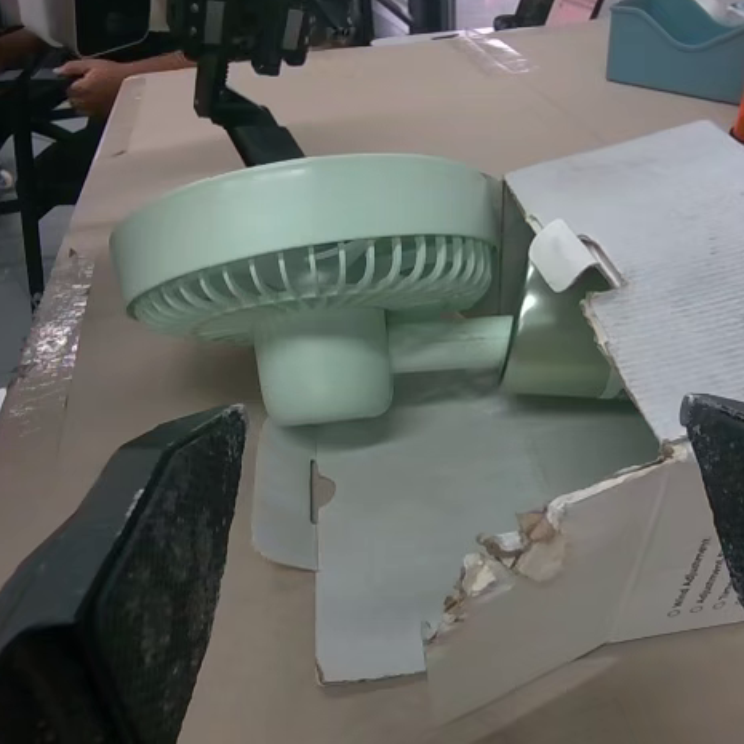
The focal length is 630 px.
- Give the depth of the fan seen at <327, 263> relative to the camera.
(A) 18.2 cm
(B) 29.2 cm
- (A)
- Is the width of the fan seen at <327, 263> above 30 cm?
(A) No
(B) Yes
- (A)
